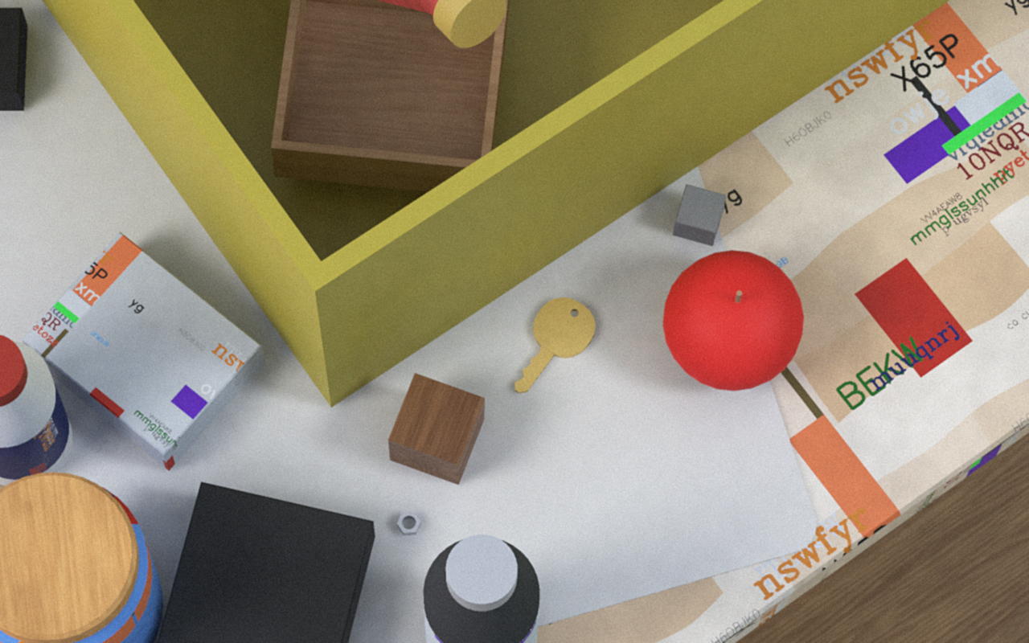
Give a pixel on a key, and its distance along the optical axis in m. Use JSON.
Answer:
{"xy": [558, 337], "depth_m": 1.634}

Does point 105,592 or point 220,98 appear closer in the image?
point 105,592

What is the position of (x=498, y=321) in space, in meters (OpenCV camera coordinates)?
(-0.008, 0.000, 1.639)

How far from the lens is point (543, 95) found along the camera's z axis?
167.1 cm

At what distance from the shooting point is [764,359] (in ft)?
5.200

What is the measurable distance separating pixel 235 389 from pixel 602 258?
0.184 m

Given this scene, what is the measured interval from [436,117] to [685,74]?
15.7cm

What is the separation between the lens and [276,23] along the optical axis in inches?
66.21

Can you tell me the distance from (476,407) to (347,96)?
0.165 meters

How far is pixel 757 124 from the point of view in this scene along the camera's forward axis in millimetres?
1668

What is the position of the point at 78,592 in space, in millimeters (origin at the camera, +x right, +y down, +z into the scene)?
(-187, 116, 1492)

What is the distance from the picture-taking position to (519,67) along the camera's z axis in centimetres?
167.6

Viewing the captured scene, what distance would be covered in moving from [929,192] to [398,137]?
0.255m

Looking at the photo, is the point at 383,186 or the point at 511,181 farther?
the point at 383,186

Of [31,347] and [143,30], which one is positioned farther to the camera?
[31,347]

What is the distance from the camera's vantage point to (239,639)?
156.0 centimetres

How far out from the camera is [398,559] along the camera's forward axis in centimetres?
160.3

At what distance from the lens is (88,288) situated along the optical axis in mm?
1612

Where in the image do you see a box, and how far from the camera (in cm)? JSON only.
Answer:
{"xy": [145, 350], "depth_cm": 160.3}
